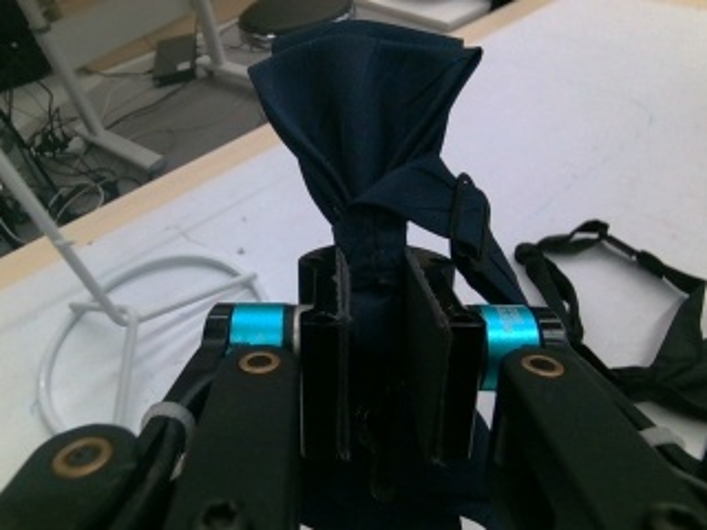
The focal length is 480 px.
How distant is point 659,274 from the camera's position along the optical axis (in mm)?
270

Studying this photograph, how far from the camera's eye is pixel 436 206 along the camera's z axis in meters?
0.085

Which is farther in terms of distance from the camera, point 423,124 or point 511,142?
point 511,142

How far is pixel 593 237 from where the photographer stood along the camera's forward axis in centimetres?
29.7

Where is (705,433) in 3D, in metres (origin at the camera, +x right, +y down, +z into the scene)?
(0.152, 0.073, 0.215)

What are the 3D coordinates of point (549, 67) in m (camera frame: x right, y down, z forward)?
(0.179, -0.182, 0.449)

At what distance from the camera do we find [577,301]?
10.06 inches

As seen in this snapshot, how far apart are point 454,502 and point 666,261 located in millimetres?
257

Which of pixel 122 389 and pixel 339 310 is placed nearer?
pixel 339 310

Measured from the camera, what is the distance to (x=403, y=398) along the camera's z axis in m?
0.088

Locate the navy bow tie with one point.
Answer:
(374, 122)

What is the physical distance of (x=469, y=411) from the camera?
0.250ft

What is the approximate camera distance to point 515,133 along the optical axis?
38.3 centimetres

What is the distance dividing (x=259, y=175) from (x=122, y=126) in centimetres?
170.0

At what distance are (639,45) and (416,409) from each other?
1.663 ft

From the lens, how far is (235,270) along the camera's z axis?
308 mm

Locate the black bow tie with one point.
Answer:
(697,376)

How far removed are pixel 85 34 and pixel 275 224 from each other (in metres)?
1.575

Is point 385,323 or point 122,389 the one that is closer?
point 385,323
